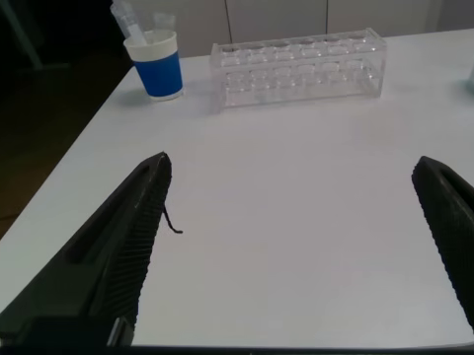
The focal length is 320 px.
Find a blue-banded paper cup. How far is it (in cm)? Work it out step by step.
Pixel: (154, 57)
Opposite edges: (151, 44), (166, 99)
Span in the image = sqrt((166 - 151)**2 + (99 - 44)**2) = 57 px
Actual span ~ 8.6 cm
Depth = focal length * actual span / span in the image = 320 * 8.6 / 57 = 48.3 cm
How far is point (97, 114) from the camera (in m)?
0.497
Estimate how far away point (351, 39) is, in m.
0.461
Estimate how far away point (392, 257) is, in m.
0.256
